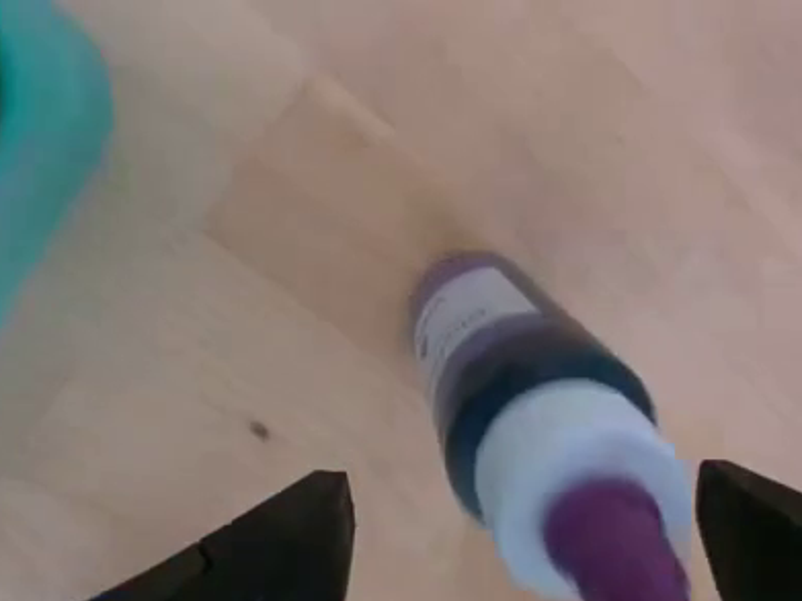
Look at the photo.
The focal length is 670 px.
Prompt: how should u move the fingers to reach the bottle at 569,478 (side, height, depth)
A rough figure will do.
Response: 0 cm right / 1 cm up / 2 cm back

